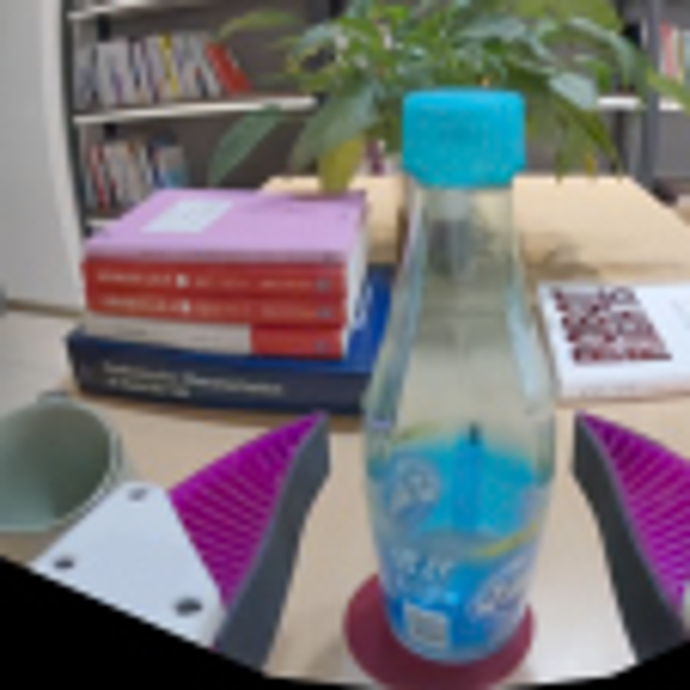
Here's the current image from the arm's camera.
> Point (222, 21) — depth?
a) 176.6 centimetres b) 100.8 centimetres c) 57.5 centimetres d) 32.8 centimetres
a
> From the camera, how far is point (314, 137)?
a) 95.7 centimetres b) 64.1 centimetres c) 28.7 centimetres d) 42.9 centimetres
d
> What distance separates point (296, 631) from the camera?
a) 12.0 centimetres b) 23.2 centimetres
b
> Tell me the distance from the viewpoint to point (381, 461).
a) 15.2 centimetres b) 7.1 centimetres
a
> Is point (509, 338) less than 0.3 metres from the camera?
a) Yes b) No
a
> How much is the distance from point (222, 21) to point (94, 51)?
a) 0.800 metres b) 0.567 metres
b
